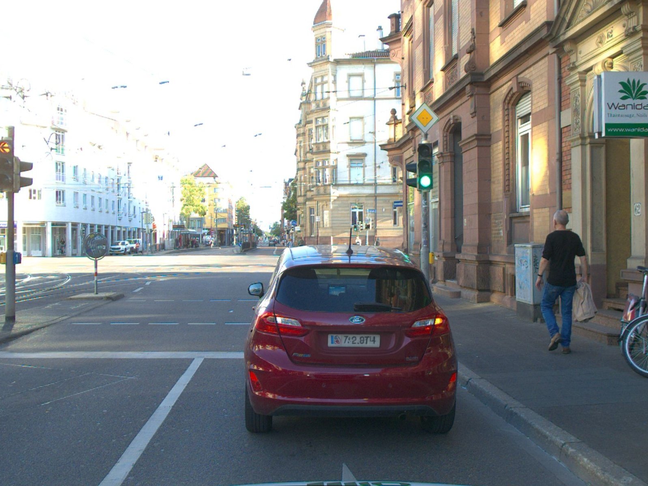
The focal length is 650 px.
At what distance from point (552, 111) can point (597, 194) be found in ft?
6.59

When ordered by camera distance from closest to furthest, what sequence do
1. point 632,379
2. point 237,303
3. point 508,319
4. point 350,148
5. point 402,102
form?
point 632,379
point 508,319
point 237,303
point 402,102
point 350,148

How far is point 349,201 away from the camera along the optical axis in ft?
206

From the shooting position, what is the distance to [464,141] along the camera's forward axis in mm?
15236

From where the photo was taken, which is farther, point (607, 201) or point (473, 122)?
point (473, 122)

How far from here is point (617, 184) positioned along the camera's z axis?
9993 millimetres

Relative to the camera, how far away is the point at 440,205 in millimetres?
17679

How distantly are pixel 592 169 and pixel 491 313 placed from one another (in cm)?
376

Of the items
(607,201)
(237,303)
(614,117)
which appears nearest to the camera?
(614,117)

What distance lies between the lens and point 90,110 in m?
73.5

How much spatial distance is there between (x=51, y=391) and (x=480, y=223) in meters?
10.1

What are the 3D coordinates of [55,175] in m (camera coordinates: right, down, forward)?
(-27.28, -6.49, 66.42)

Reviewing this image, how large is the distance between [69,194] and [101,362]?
6525 centimetres

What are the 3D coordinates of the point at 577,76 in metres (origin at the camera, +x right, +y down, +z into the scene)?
(3.91, -2.45, 10.07)

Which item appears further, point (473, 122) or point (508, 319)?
point (473, 122)

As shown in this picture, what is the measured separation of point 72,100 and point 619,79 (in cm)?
6844

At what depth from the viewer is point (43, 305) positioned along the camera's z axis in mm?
14732

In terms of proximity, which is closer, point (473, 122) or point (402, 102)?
point (473, 122)

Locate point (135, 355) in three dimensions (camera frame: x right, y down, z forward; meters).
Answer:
(-2.51, 1.43, 8.72)

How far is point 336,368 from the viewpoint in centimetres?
466

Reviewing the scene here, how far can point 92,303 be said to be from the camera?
15292 mm

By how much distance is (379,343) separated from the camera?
182 inches

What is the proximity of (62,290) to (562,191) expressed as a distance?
14.4 m
